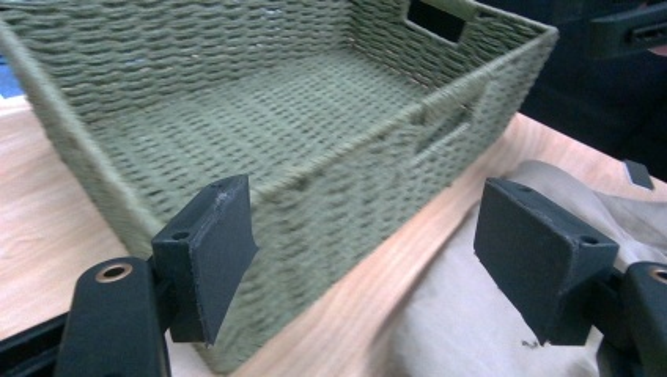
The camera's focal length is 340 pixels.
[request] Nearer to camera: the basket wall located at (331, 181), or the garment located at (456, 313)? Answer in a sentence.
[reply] Out of the basket wall located at (331, 181) and the garment located at (456, 313), closest to the camera is the basket wall.
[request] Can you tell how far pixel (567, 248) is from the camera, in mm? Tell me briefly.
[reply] Looking through the camera, pixel (567, 248) is about 69 mm away.
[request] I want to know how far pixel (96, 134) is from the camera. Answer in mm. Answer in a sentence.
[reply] The estimated depth of pixel (96, 134) from the camera is 301 mm.
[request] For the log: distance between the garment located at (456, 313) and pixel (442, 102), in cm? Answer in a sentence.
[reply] The direct distance between the garment located at (456, 313) and pixel (442, 102) works out to 13.0 cm.
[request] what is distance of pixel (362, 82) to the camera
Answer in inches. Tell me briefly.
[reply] Pixel (362, 82) is at a depth of 17.1 in.
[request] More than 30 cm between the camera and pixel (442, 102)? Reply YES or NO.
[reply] NO
